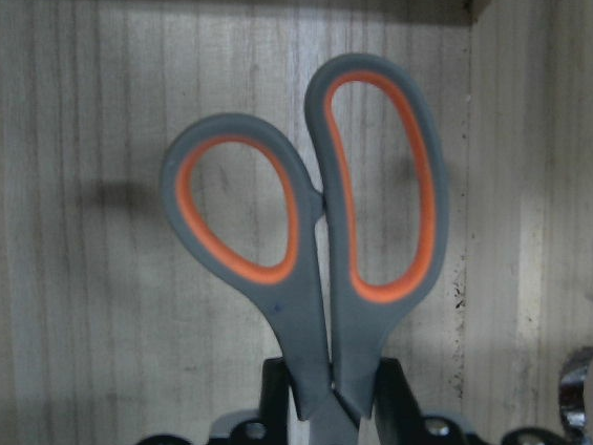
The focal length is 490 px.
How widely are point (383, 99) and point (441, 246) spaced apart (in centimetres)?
7.5

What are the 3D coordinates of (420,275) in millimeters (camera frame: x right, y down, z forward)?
(36, 15, 141)

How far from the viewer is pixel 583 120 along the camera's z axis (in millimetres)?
147

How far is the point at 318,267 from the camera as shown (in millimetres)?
139

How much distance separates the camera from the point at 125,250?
0.615 ft

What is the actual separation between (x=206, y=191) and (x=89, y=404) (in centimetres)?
9.5

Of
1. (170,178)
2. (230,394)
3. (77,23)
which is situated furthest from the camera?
(230,394)

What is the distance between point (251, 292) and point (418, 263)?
0.162 feet

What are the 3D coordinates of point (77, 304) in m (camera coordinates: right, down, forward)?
(-0.084, 0.032, 0.187)

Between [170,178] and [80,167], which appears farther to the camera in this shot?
[80,167]

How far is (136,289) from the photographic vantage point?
7.46 inches

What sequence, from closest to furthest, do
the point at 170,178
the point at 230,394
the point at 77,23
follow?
the point at 170,178, the point at 77,23, the point at 230,394

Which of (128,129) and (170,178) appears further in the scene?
(128,129)

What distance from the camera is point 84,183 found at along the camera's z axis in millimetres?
183

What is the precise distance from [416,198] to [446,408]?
0.09 metres

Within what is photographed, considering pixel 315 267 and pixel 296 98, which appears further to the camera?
pixel 296 98

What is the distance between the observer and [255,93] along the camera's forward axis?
0.19m

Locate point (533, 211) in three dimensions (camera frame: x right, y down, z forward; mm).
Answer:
(82, -4, 167)

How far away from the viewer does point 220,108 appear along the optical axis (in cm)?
18.6

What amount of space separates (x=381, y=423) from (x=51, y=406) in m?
0.13

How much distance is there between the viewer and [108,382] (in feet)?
0.63

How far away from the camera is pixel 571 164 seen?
0.15m

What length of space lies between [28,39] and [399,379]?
17.3 cm
